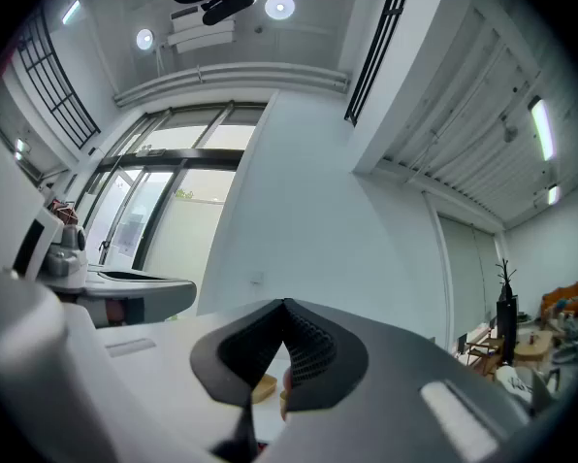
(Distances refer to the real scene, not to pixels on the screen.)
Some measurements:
The spot at 252,194 and the spot at 280,257 sit about 0.578 m from each other.
Between the spot at 189,210 and the spot at 280,257, the one lying at greater depth is the spot at 189,210.
Checking the spot at 278,284 against the spot at 186,190, the farther from the camera turns out to be the spot at 186,190.
Straight-line distance, the spot at 189,210 to the spot at 226,246: 0.863 m.
